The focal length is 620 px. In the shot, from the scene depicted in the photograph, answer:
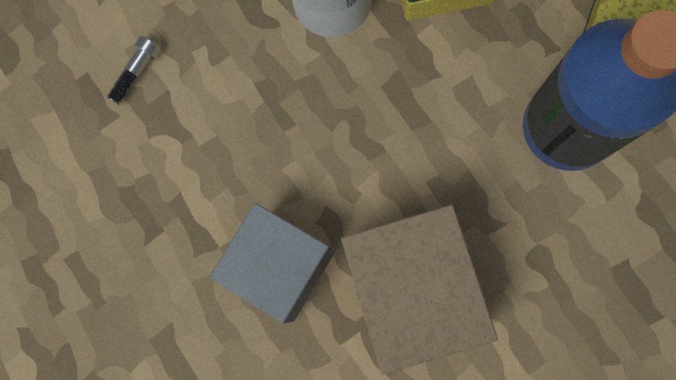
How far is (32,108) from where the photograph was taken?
18.49 inches

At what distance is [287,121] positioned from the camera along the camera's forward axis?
456 millimetres

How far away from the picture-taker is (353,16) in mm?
442

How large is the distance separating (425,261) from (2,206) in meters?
0.317

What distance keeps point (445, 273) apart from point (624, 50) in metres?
0.149

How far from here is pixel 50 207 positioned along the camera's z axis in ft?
1.491

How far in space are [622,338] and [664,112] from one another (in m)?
0.165

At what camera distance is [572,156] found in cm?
40.1

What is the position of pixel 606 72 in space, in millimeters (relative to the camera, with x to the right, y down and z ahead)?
(140, -61, 321)

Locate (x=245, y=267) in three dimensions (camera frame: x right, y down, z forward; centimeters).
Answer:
(-5.7, 4.8, 38.3)

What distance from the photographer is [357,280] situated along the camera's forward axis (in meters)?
0.354

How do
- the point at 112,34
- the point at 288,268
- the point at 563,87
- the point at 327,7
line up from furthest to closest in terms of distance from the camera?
the point at 112,34 > the point at 327,7 > the point at 288,268 > the point at 563,87

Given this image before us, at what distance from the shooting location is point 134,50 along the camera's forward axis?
0.473m

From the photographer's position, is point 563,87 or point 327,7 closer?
point 563,87

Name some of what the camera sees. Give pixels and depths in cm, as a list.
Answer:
- cube (272, 264): 38.2 cm
- bolt (133, 68): 45.5 cm
- box (418, 289): 35.1 cm
- bottle (604, 92): 32.6 cm

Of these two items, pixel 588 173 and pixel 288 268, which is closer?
pixel 288 268

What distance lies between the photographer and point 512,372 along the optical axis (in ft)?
1.359

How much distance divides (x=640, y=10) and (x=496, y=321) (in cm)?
23.4
